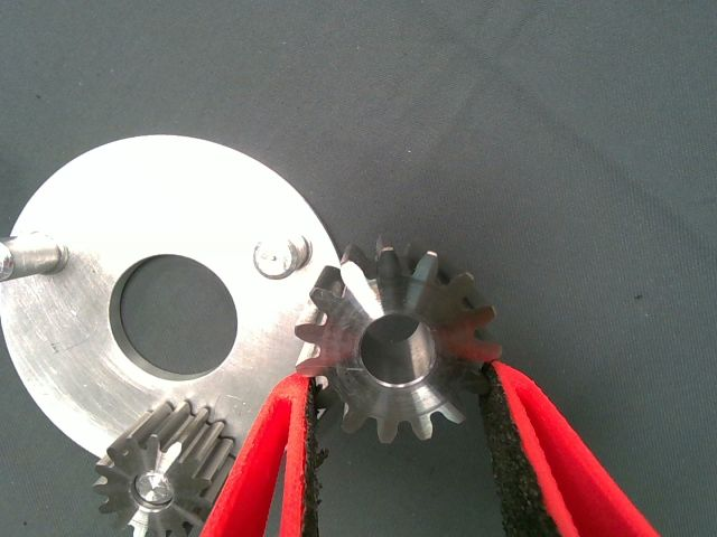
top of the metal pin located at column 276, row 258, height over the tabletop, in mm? 32
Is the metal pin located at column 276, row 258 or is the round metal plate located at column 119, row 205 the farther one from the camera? round metal plate
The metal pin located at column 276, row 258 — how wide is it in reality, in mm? 12
